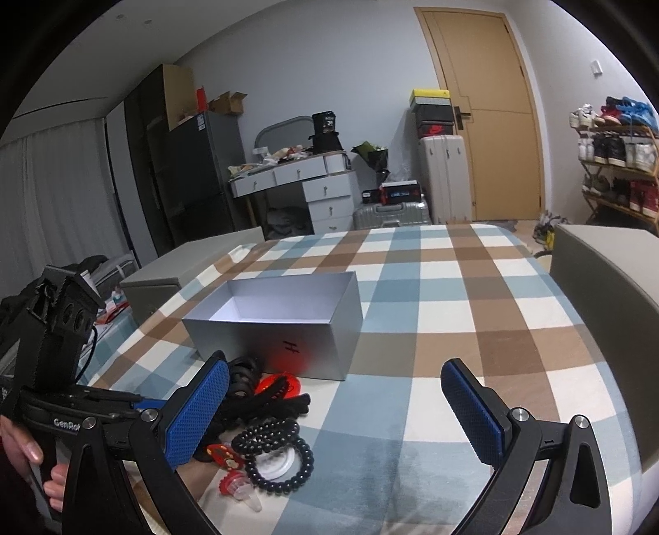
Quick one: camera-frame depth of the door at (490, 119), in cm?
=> 152.5 centimeters from the camera.
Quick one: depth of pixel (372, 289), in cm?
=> 36.5 centimeters from the camera.
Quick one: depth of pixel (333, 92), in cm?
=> 172.7 centimeters from the camera.
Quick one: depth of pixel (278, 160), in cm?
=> 177.9 centimeters from the camera.
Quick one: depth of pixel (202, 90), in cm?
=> 167.1 centimeters from the camera.
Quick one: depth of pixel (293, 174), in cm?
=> 170.3 centimeters from the camera.
